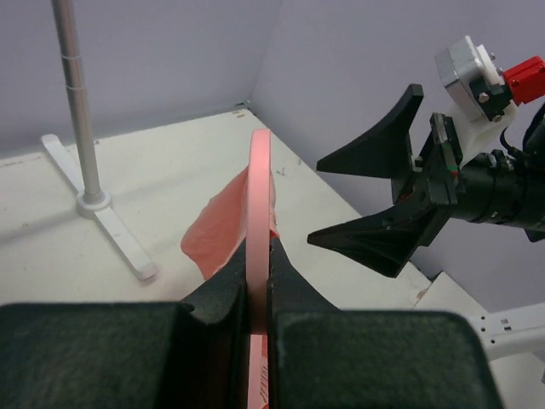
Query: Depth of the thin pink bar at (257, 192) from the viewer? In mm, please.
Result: 104 mm
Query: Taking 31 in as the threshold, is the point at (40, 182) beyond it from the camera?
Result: Nope
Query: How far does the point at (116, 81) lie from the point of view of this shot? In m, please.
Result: 0.693 m
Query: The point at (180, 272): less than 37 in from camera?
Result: Yep
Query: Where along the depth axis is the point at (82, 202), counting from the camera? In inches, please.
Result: 22.7 in
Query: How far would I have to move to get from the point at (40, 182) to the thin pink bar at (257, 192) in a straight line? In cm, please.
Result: 66.1 cm
